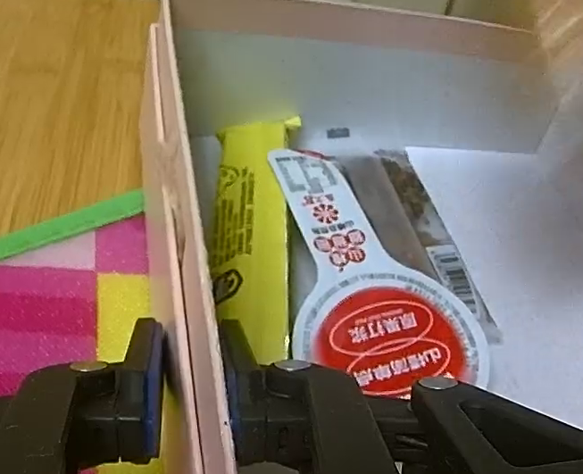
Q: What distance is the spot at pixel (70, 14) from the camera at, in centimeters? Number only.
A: 34.1
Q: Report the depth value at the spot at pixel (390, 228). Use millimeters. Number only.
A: 233
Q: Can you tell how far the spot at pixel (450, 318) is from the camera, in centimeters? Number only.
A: 20.1
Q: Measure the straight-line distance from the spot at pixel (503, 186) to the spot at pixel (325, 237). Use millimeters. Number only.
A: 110
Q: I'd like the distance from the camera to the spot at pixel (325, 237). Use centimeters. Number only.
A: 21.3
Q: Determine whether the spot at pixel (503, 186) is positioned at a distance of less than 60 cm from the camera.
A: yep
